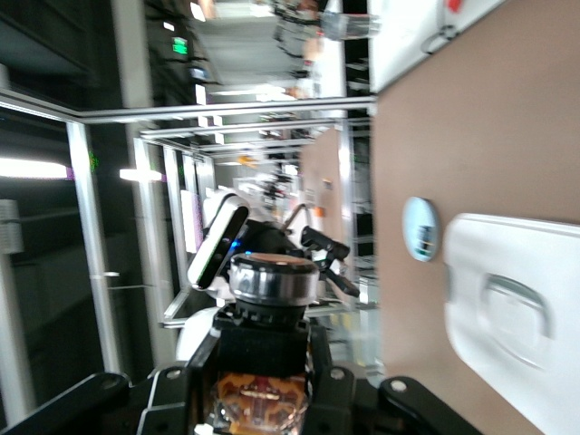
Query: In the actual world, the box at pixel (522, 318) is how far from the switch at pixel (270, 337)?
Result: around 40.8 centimetres
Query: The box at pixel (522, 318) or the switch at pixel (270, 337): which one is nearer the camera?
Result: the switch
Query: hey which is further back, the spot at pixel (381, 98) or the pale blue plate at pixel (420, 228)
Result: the spot at pixel (381, 98)
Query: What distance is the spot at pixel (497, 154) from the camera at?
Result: around 67.8 centimetres
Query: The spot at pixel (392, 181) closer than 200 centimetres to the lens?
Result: yes
